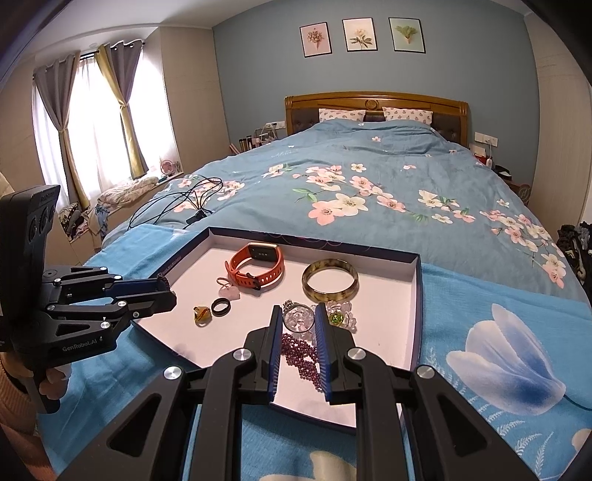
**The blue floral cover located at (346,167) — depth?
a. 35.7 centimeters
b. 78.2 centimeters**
b.

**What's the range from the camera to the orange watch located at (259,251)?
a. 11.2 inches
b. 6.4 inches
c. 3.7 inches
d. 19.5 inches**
a.

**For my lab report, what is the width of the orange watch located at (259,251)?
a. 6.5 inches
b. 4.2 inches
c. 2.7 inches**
c.

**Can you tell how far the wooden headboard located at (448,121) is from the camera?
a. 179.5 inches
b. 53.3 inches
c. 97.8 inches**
b.

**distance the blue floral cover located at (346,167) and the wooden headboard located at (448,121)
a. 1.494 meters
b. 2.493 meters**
a.

